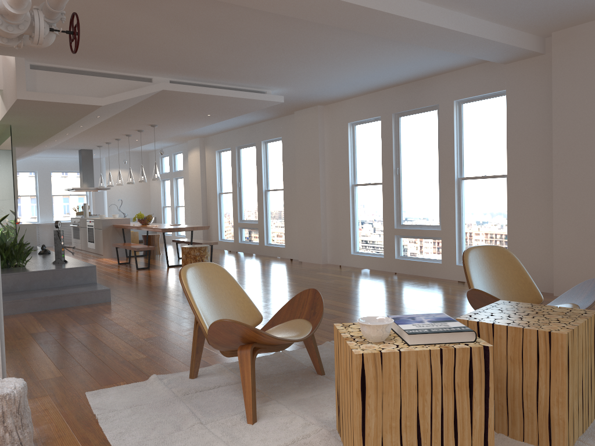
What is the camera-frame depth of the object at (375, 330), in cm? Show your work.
Opposite edges: (357, 321), (393, 321)
Actual span across the view ≈ 14.8 cm
Apparent span = 393 - 357 = 36 px
Focal length ≈ 520 px
Depth = focal length · actual span / apparent span = 520 · 14.8 / 36 = 213.8 cm
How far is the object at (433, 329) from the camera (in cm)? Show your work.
Opposite edges: (395, 332), (471, 329)
Actual span across the view ≈ 32.7 cm
Apparent span = √((471 - 395)² + (332 - 329)²) = 76 px
Depth = focal length · actual span / apparent span = 520 · 32.7 / 76 = 223.7 cm
